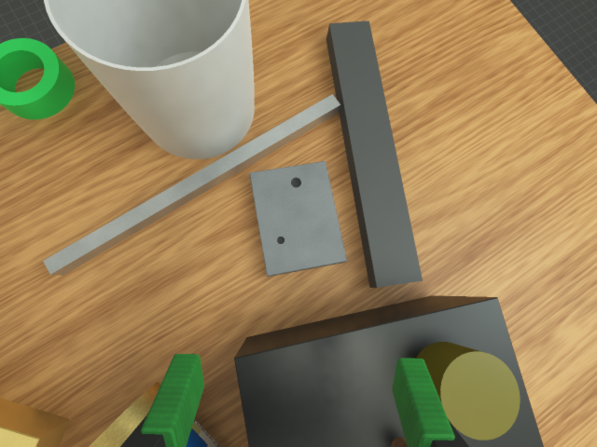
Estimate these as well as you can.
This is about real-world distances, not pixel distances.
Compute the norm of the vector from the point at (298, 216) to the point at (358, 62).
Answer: 0.12 m
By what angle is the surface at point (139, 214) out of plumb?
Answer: 89°
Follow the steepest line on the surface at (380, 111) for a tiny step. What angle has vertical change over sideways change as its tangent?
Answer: 0°
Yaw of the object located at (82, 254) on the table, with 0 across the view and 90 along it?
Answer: 34°
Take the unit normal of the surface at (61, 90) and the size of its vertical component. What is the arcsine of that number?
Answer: 0°
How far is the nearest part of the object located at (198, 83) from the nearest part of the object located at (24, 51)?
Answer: 0.05 m
